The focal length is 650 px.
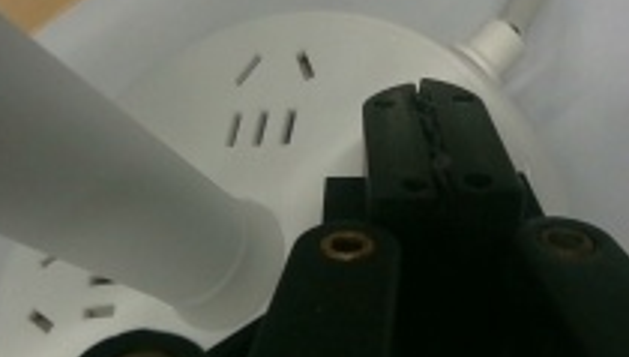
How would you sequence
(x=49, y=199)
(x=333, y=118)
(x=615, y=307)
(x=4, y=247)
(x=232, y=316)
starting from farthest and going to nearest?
(x=4, y=247) → (x=333, y=118) → (x=232, y=316) → (x=49, y=199) → (x=615, y=307)

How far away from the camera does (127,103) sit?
15.9 centimetres

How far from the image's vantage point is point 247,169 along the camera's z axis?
0.433ft

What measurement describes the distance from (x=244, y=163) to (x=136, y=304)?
0.116 feet

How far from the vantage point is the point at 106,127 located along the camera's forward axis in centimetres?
8.6

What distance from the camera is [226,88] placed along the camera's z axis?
144mm

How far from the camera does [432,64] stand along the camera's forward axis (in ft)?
0.387

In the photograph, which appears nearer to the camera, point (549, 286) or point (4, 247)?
point (549, 286)

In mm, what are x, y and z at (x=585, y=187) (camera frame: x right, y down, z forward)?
(56, 2, 131)

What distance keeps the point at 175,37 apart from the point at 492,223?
6.01 inches

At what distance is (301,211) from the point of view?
0.116 metres

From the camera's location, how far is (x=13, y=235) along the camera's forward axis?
0.285 feet

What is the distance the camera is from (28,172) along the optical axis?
0.078 m

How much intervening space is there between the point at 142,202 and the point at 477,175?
0.047 metres

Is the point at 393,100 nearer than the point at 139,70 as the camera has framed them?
Yes

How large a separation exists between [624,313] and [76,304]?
0.348 feet

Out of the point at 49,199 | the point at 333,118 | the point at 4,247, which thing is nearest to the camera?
the point at 49,199

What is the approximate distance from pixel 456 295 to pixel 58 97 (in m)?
0.054

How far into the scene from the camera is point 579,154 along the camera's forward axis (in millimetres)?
135

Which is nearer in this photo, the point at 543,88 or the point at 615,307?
the point at 615,307

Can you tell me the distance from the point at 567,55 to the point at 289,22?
0.064 m

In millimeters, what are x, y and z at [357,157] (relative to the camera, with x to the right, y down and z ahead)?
(7, -4, 106)

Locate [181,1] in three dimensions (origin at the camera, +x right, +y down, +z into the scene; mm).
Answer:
(-44, -58, 213)
